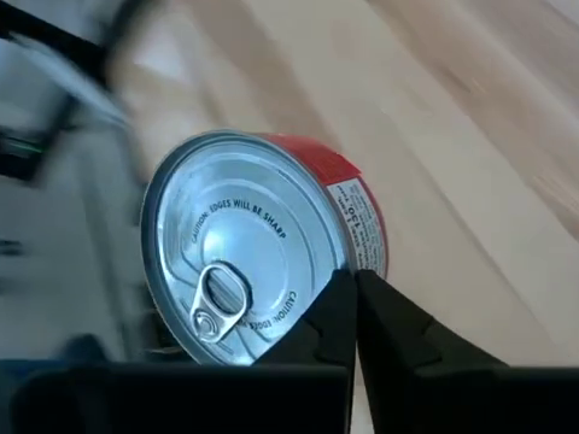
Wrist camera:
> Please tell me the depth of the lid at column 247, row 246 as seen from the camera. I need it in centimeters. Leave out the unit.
12.7
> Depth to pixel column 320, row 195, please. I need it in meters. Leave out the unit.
0.110
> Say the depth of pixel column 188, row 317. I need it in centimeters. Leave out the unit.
14.5
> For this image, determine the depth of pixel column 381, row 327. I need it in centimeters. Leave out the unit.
7.2
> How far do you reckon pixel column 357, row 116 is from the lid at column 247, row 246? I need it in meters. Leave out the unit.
0.222
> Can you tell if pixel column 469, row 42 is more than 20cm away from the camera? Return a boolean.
true
